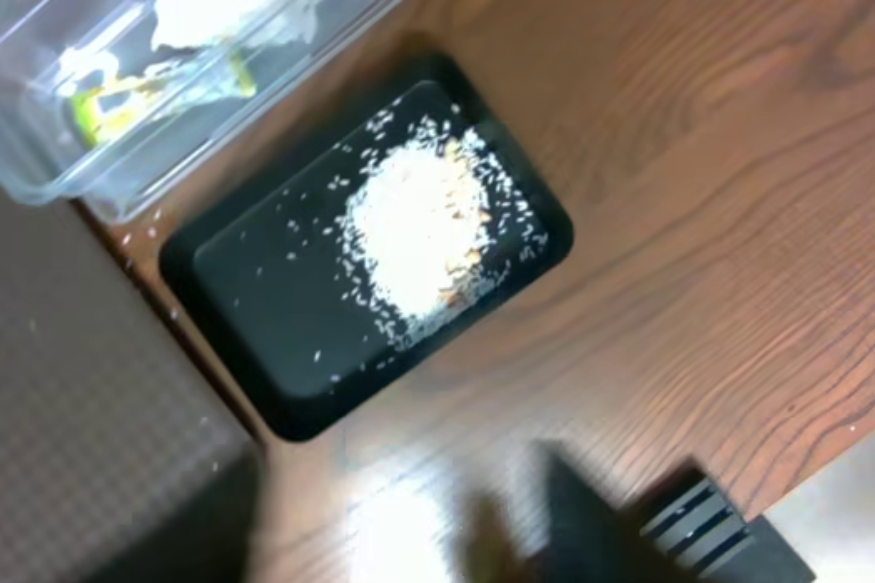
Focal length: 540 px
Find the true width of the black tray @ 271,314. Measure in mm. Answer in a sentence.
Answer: That'd be about 197 mm.
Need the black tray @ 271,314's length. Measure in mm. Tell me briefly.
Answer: 291 mm end to end.
